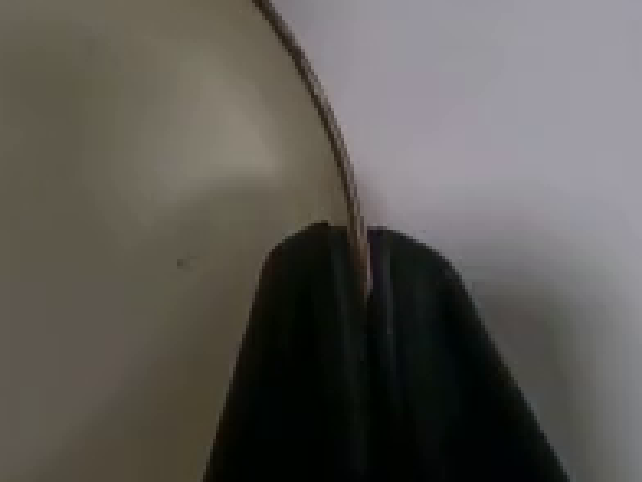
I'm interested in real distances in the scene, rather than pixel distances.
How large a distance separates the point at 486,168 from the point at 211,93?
0.169ft

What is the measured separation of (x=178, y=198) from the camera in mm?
161

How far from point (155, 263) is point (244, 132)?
24mm

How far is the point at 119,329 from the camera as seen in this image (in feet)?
0.532

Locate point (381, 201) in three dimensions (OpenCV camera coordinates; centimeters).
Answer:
(1.0, -0.6, 18.4)

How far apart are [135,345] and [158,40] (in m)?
0.045

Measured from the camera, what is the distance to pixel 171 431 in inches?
6.21

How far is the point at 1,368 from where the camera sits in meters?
0.164

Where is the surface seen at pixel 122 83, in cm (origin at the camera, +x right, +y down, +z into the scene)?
(-3.0, -2.4, 16.2)

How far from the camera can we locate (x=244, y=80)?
154mm

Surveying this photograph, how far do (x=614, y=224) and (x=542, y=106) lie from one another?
2.3cm

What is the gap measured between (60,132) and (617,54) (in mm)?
93

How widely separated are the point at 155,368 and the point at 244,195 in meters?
0.029

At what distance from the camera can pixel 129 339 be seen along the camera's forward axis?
162 mm

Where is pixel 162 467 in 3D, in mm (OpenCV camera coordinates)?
(-24, 34, 157)

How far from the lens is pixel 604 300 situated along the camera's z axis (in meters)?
0.177

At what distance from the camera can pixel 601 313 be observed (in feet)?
0.580

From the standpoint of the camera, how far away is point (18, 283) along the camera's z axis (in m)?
0.164
